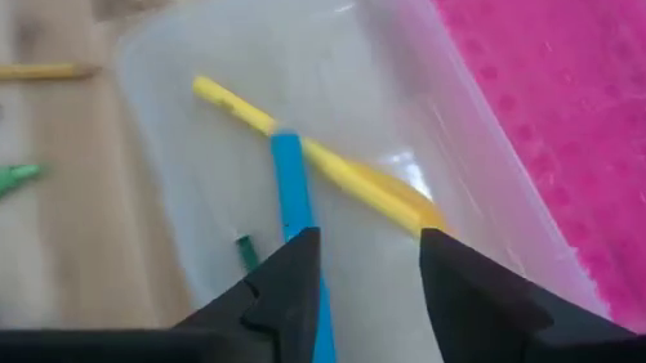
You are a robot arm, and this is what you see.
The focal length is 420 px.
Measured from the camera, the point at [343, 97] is 0.202 m away.
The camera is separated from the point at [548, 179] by 0.193 m.
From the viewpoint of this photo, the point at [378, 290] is 0.185 m away.
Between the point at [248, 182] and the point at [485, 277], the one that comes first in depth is the point at [485, 277].
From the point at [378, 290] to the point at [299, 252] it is 0.105 m.
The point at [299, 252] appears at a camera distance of 0.089 m.
